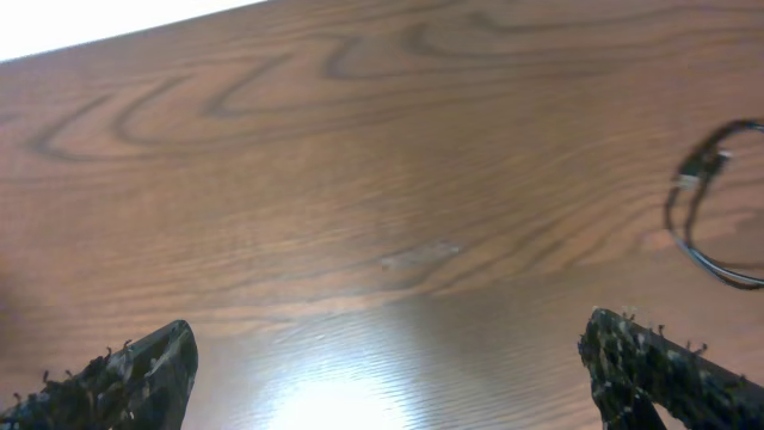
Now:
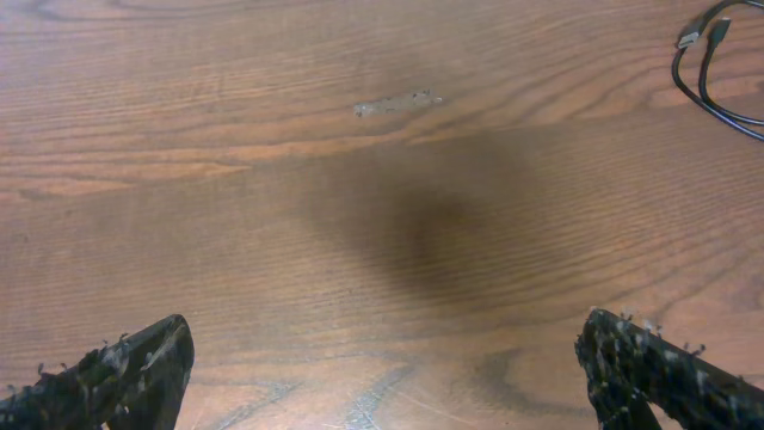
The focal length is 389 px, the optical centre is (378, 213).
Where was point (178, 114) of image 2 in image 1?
[221, 271]
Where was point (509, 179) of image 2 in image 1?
[514, 327]
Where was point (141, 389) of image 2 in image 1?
on the gripper
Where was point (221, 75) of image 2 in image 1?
[252, 227]
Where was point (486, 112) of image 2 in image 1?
[497, 262]
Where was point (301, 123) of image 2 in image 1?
[334, 278]
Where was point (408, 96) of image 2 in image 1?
[428, 246]
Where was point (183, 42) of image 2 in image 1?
[206, 186]
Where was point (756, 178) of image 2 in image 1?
[713, 318]
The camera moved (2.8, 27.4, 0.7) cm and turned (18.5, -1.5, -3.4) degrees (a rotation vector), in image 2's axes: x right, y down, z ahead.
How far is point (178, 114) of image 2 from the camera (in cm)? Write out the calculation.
Same point in image 1: (221, 271)
Lens distortion: small
Without the rotation = (221, 271) rotated by (-18.5, 1.5, 3.4) degrees = (210, 399)
Parallax in y = 399 - 114 = 285 px
Pixels from centre = 399 - 213 = 186 px
Depth = (focal length * move down - pixels from centre * move ahead) / parallax = (389 * 27.4 - 186 * 0.7) / 285 = (10658.6 - 130.2) / 285 = 10528.4 / 285 = 36.9 cm
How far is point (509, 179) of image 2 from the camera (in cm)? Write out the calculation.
Same point in image 1: (514, 327)
Lens distortion: small
Without the rotation = (514, 327) rotated by (-18.5, 1.5, 3.4) degrees = (538, 496)
Parallax in y = 496 - 179 = 317 px
Pixels from centre = 496 - 213 = 283 px
Depth = (focal length * move down - pixels from centre * move ahead) / parallax = (389 * 27.4 - 283 * 0.7) / 317 = (10658.6 - 198.1) / 317 = 10460.5 / 317 = 33.0 cm
